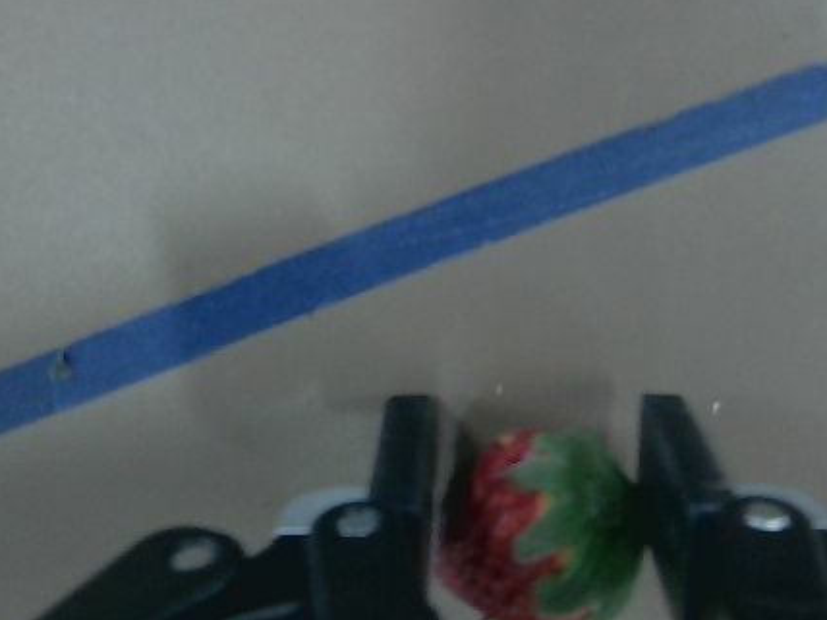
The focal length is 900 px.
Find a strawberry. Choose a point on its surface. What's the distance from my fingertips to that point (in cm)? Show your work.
Where the fingertips would meet: at (538, 451), depth ~ 15.9 cm
Strawberry: at (541, 539), depth ~ 13.6 cm
Forward = object depth - fingertip depth = 13.6 - 15.9 = -2.3 cm
Right of the fingertips ~ -0.1 cm
Down from the fingertips ~ 0.8 cm
Distance = sqrt(forward**2 + right**2 + down**2) = sqrt((-2.3)**2 + (-0.1)**2 + 0.8**2) = 2.4 cm
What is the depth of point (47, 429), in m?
0.143
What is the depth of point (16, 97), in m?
0.128
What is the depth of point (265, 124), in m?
0.135
